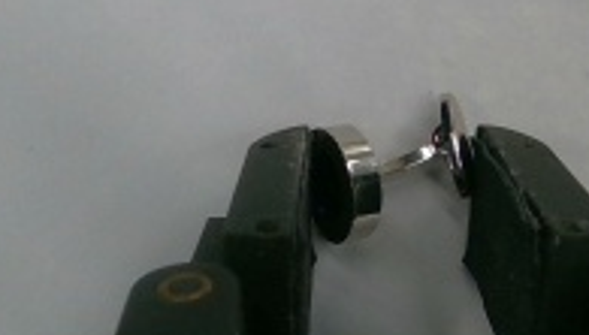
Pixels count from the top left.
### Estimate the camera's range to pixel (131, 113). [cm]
It's about 11.8 centimetres away.

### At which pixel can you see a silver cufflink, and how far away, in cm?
(403, 164), 10.4 centimetres

